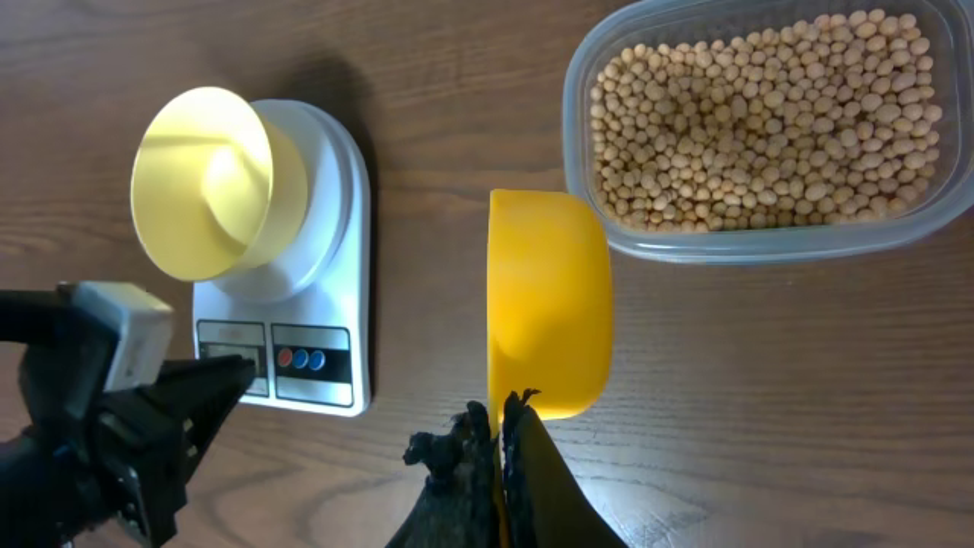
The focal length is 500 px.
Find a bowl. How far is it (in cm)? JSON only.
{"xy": [840, 238], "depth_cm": 19.4}
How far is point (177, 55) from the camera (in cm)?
42.9
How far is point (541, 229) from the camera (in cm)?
11.4
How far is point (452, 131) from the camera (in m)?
0.332
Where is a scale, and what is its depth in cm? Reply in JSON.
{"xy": [279, 312], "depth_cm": 34.9}
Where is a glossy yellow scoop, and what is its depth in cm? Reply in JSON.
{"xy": [550, 274], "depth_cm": 11.0}
